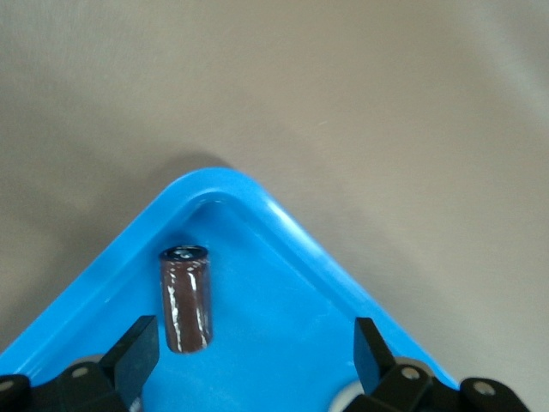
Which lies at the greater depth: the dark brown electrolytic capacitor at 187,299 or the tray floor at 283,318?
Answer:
The tray floor lies farther out.
